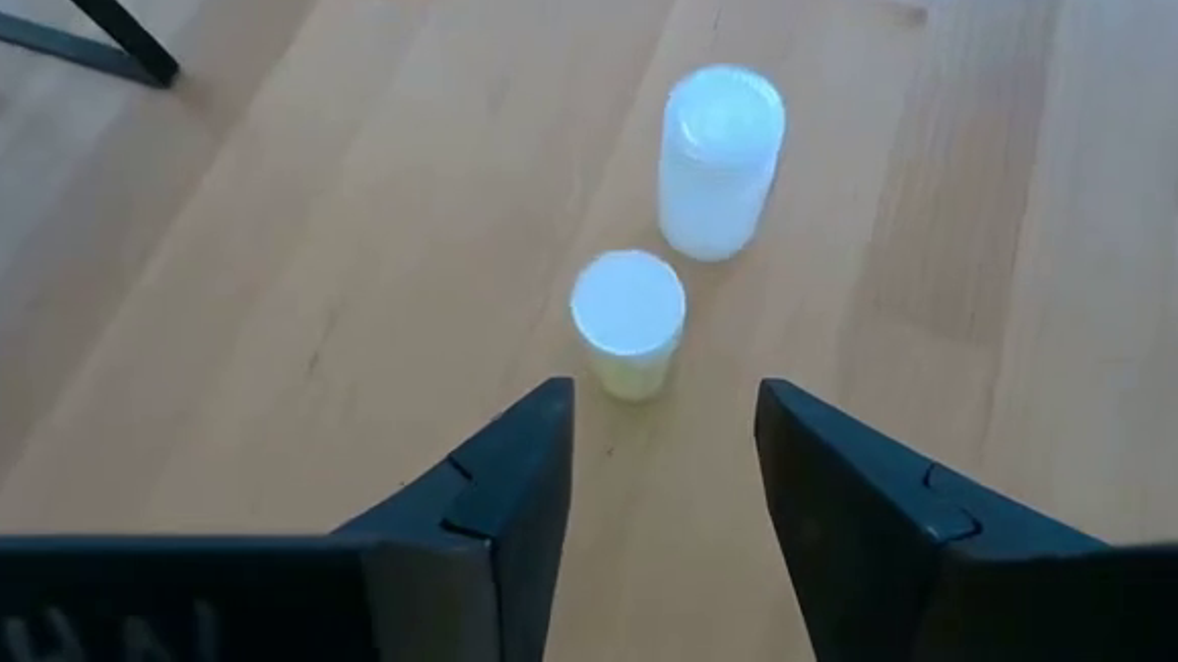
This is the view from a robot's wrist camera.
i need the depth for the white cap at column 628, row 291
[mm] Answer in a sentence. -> The z-distance from the camera to the white cap at column 628, row 291 is 154 millimeters.
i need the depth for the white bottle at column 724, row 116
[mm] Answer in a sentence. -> The z-distance from the camera to the white bottle at column 724, row 116 is 169 millimeters.
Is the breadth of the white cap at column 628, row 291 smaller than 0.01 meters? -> nope
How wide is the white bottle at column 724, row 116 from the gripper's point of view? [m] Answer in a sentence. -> A gripper closing on the white bottle at column 724, row 116 needs an opening of about 0.031 meters.
